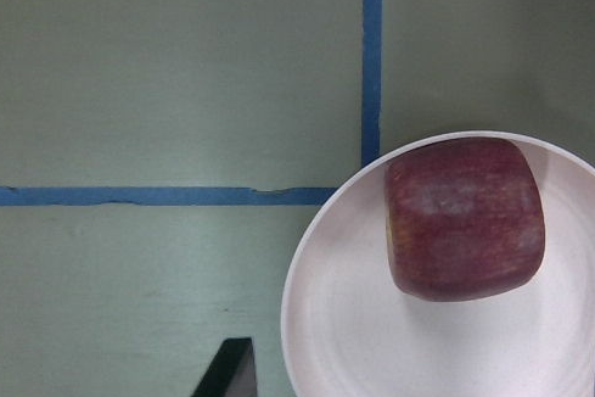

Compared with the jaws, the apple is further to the right in the image.
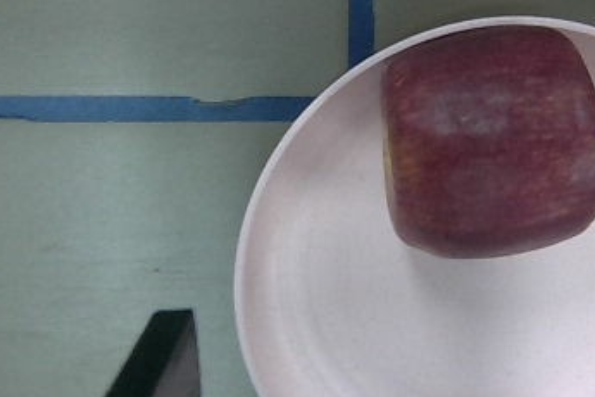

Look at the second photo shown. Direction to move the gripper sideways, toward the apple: right.
